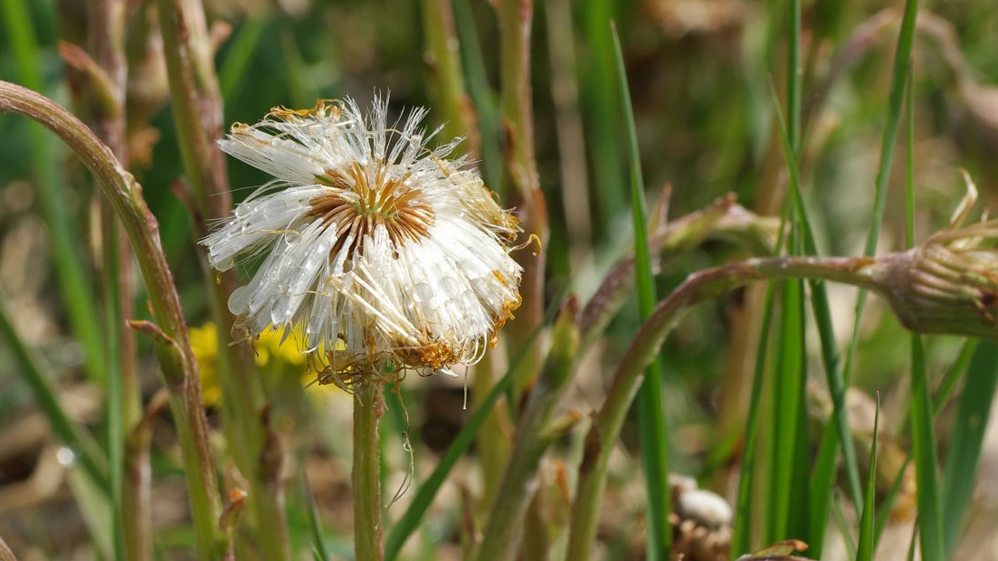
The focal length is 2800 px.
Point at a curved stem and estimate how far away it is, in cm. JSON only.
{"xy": [181, 404], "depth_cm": 39.9}
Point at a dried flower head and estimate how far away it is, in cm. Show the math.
Position in the image: (368, 242)
Endpoints: (223, 141), (494, 334)
Size in pixels = sqrt((494 - 223)^2 + (334 - 141)^2) = 333 px
Actual size ≈ 4.4 cm
Distance from the camera = focal length * actual size / size in pixels = 2800 * 4.4 / 333 = 37.0 cm
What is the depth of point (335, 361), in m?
0.366
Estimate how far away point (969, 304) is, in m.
0.381
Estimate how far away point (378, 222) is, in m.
0.368
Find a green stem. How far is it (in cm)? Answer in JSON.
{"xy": [235, 360], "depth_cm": 43.9}
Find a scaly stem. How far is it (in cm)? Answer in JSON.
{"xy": [527, 323], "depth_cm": 46.0}
